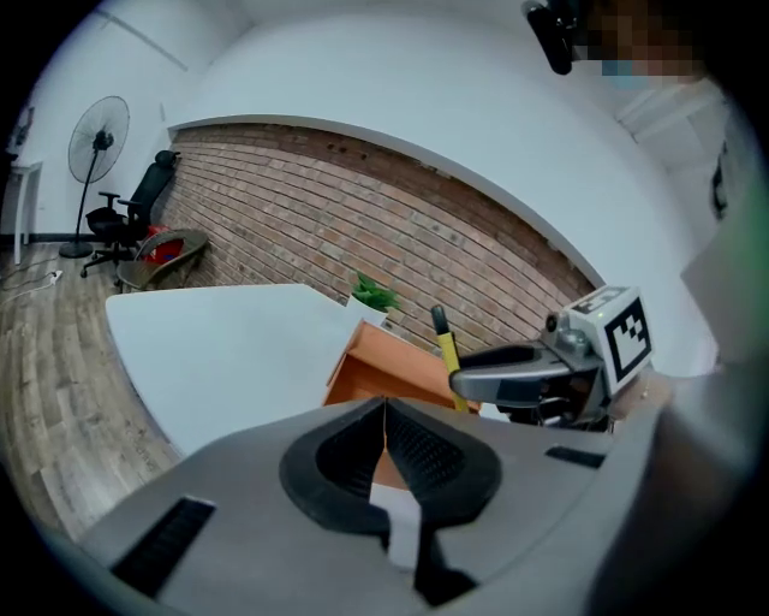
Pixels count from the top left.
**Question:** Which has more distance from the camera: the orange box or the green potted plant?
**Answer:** green potted plant

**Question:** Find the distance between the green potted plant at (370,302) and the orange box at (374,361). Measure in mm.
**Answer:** 188

